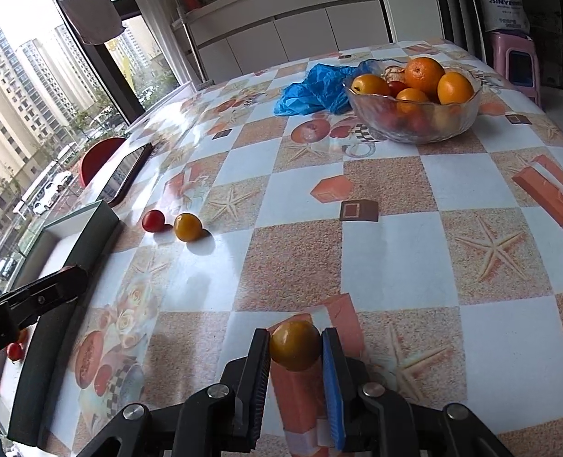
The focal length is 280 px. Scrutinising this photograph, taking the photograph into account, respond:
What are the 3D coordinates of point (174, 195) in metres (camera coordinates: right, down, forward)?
(-0.115, -0.038, 0.290)

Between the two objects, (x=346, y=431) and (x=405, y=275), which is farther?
(x=405, y=275)

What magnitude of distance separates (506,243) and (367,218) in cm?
9.1

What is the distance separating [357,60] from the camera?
436 mm

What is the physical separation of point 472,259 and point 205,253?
0.18 m

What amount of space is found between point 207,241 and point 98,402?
0.511 ft

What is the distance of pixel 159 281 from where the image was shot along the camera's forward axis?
0.20 m

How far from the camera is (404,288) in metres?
0.14

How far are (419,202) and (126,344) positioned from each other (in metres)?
0.23

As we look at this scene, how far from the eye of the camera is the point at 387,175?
19.8cm

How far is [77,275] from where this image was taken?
0.465 ft

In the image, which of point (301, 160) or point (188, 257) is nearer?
point (188, 257)

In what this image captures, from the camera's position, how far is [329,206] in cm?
19.4

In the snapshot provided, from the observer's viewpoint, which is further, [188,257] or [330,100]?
[330,100]

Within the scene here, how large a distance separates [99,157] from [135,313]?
1026 mm

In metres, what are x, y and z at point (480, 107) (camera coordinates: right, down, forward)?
(0.204, -0.137, 0.222)

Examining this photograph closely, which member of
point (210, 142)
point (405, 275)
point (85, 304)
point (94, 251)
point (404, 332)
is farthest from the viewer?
point (210, 142)

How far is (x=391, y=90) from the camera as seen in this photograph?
0.22 m

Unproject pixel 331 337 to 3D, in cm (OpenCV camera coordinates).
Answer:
(1.9, 4.2, 10.1)

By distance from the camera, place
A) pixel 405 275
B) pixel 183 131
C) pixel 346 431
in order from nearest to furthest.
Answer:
pixel 346 431 → pixel 405 275 → pixel 183 131

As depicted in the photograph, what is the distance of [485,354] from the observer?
0.10 metres

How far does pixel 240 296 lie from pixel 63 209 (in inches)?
150.55

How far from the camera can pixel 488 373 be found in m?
0.09
